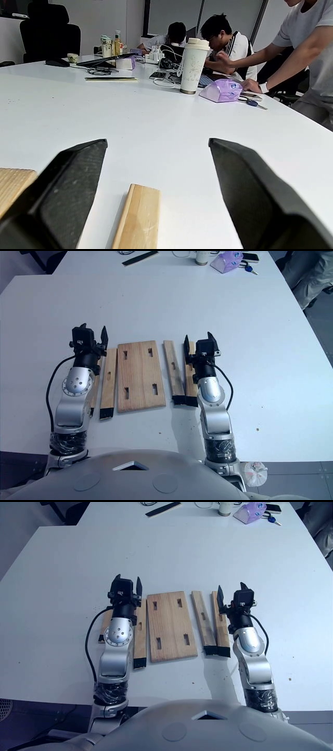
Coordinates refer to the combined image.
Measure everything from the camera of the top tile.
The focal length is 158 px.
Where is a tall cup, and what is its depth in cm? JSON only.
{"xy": [193, 65], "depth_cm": 56.0}
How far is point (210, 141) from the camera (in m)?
0.099
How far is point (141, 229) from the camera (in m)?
0.125
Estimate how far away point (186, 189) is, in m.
0.201
